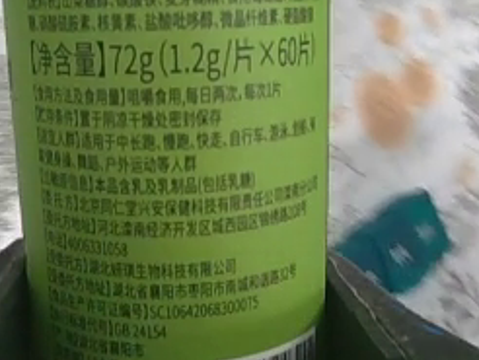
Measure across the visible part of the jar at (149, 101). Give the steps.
True size ≈ 4.6 cm
Edge pixels: (12, 110), (328, 91)
Size in the image = sqrt((328 - 12)^2 + (110 - 91)^2) = 317 px
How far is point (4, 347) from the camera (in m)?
0.113
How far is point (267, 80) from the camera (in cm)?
10.0
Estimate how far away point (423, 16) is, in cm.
49.0
